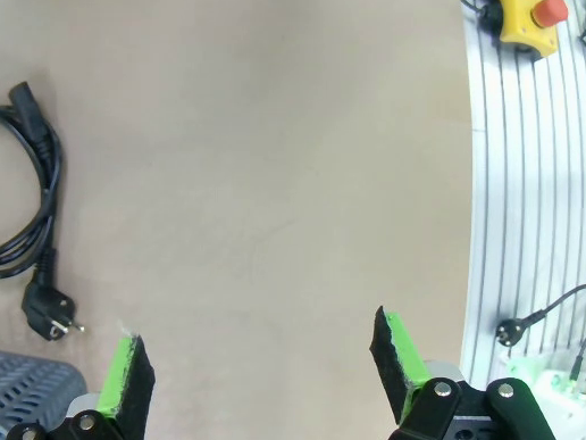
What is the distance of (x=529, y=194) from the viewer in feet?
1.59

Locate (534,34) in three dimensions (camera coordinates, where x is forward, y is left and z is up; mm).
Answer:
(419, -305, 233)

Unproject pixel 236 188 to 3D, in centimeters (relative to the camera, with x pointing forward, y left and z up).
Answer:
(29.5, 4.0, 2.3)

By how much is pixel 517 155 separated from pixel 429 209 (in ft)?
0.85

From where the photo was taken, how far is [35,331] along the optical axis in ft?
0.84

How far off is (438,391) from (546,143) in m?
0.52

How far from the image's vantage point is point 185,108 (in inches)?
11.40

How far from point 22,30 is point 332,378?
0.39m

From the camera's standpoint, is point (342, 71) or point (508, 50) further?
point (508, 50)

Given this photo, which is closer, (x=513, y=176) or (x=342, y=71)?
(x=342, y=71)

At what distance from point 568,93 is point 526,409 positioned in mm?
581

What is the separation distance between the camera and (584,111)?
0.49m

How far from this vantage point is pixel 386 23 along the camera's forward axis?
1.002 ft

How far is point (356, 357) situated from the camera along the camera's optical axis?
0.31 m

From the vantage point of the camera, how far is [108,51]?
28.1 cm

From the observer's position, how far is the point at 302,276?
30.3 cm

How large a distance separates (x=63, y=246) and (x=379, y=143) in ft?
0.84

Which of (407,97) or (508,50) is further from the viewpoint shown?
(508,50)

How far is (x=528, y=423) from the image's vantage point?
7.7 centimetres

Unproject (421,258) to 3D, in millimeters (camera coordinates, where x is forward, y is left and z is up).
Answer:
(314, -102, -30)

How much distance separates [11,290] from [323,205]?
26.0 centimetres
